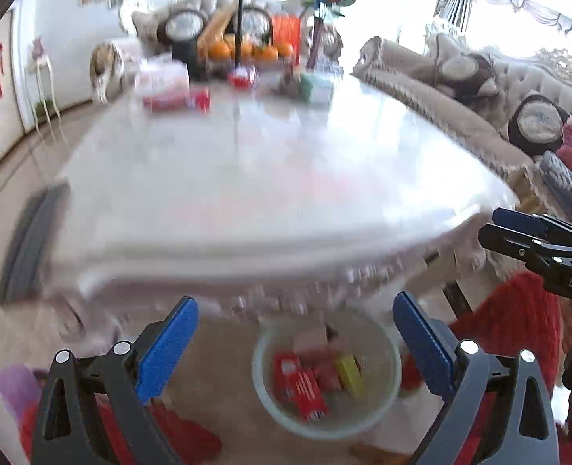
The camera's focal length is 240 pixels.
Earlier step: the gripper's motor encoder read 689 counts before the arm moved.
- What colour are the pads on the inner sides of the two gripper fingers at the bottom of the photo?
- The pads are blue.
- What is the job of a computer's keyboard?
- A keyboard lets a person type text and commands into the computer.
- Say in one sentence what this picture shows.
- A gripper's view of a large pale table in a room, with a round container holding colourful items below its near edge.
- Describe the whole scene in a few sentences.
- A large, glossy, pale table fills the middle of the view, with various objects gathered toward its far end. Padded seating with cushions runs along the right side, and the room is brightly lit from the back. In front are the dark parts of a gripper and a round container with a few items inside.
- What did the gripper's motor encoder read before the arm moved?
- It read 689 counts.
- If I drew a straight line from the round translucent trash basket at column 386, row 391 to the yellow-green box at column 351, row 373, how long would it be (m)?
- Best guess: 0.08 metres.
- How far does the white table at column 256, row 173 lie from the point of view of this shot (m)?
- Somewhere near 0.23 metres.
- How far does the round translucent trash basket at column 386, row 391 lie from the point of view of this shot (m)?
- Approximately 0.31 metres.
